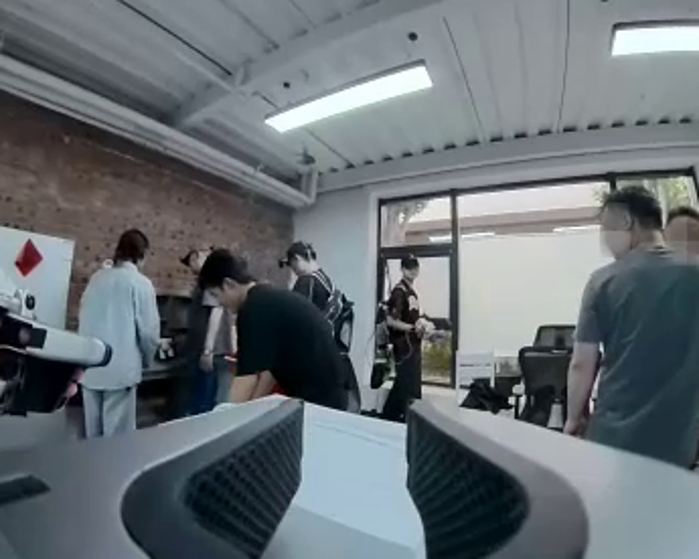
- Tell me the distance from the camera to point [385, 213]. Use a full sentence.
- Point [385, 213] appears at a camera distance of 12.2 feet.
- Distance of point [102, 258] from the lens? Use a full sentence.
- The distance from the camera to point [102, 258] comes out to 6.8 feet.
- From the camera's point of view, how much farther is point [390, 144] than point [402, 98]? Use a full sentence.
- Point [390, 144] is farther from the camera than point [402, 98] by 2.6 feet.
- Tell me the distance from the camera to point [215, 171]. Use a full sentence.
- Point [215, 171] has a depth from the camera of 9.4 feet.
- i need the depth for point [432, 185]
Use a full sentence.
- The distance from the camera to point [432, 185] comes out to 10.8 feet.
